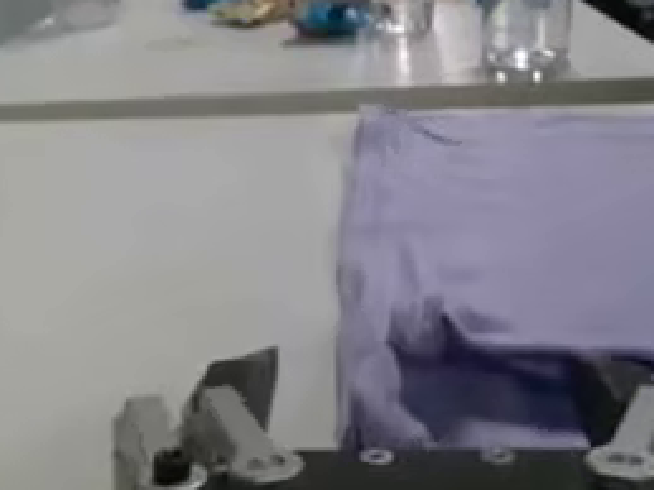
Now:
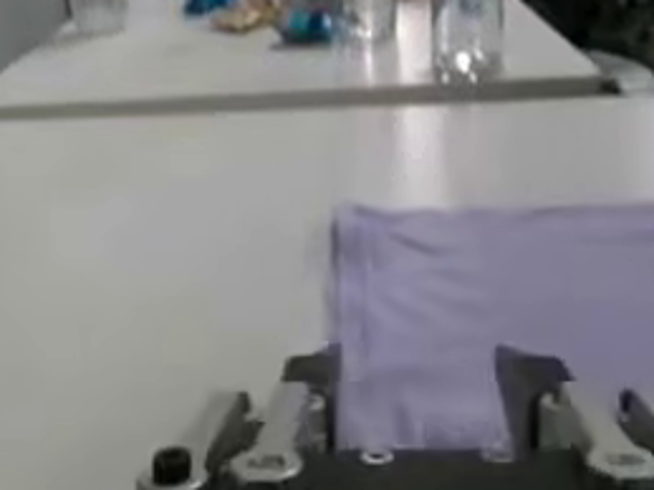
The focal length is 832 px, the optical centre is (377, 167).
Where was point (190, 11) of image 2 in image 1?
[190, 5]
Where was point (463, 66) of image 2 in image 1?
[521, 64]
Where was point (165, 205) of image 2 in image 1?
[136, 238]
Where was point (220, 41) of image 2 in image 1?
[225, 36]
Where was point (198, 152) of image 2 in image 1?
[187, 166]
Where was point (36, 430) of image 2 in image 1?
out of view
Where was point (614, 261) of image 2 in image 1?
out of view
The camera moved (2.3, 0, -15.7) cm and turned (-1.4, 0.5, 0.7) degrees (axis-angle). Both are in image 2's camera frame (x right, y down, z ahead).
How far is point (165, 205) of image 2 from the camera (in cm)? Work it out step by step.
Same point in image 1: (136, 238)
Lens distortion: small
Corrected for the turn = (136, 238) rotated by (1.4, -0.5, -0.7) degrees = (129, 221)
Shift in x = 129 - 165 = -36 px
Pixels from centre = 129 - 377 = -248 px
Depth = (focal length · move right - pixels from centre · move ahead) / shift = (832 · 2.3 - (-248) · (-15.7)) / (-36) = (1913.6 - 3893.6) / (-36) = -1980 / (-36) = 55.0 cm
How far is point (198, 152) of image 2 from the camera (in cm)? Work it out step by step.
Same point in image 1: (187, 166)
Lens distortion: small
Corrected for the turn = (187, 166) rotated by (1.4, -0.5, -0.7) degrees = (179, 148)
Shift in x = 179 - 198 = -19 px
Pixels from centre = 179 - 377 = -198 px
Depth = (focal length · move right - pixels from centre · move ahead) / shift = (832 · 2.3 - (-198) · (-15.7)) / (-19) = (1913.6 - 3108.6) / (-19) = -1195 / (-19) = 62.9 cm
